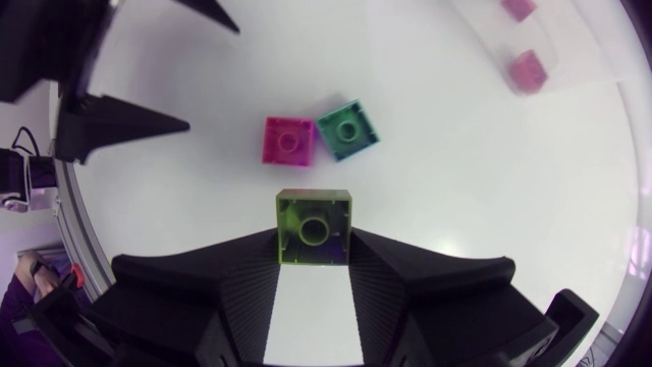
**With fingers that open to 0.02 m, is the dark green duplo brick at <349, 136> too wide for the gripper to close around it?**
Yes

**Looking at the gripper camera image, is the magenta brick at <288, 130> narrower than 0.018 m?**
No

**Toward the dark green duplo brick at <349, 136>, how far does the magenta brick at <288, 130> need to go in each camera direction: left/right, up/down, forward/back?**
Right by 0.040 m; down by 0.004 m; back by 0.005 m

